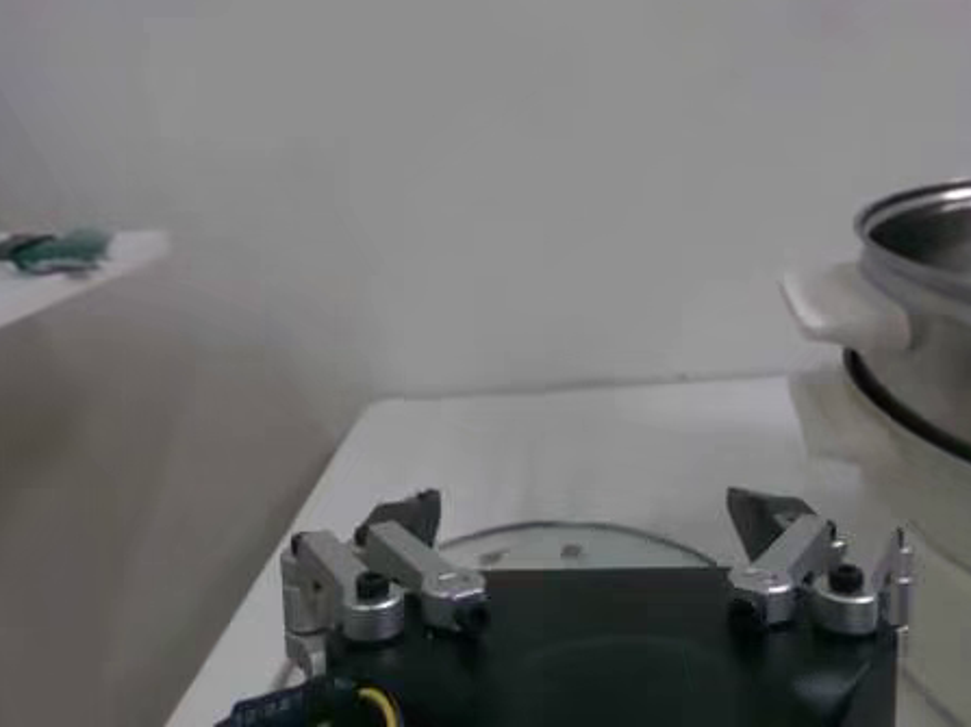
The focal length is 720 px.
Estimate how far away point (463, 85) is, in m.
0.63
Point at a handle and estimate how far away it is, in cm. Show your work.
Pixel: (843, 311)
Edges: (789, 307), (900, 307)
Apparent size = 900 - 789 = 111 px
Physical size ≈ 4.8 cm
Distance from the camera = focal length × physical size / apparent size = 720 × 4.8 / 111 = 31.1 cm
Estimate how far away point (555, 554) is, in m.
0.46
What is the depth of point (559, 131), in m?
0.64
